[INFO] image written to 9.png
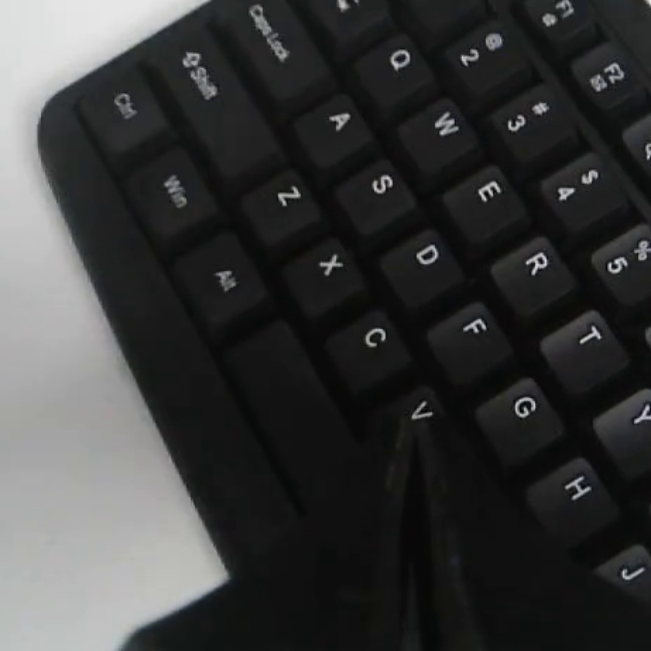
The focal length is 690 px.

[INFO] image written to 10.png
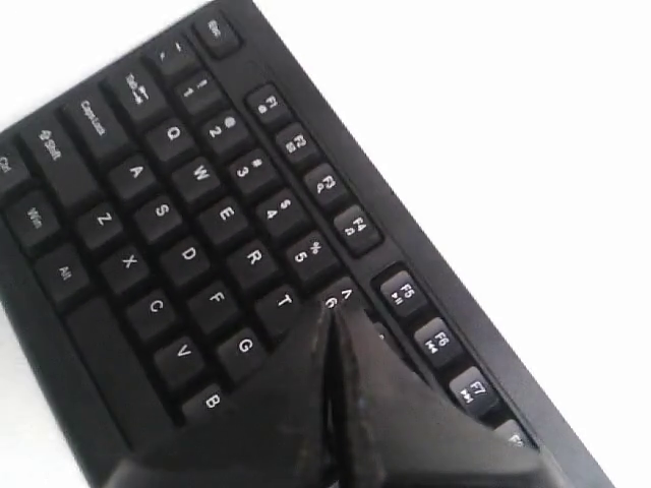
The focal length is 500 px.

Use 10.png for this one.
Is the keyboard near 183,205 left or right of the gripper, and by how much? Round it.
Left 0.05 m
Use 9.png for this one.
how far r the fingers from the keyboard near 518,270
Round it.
Roughly 0.05 m
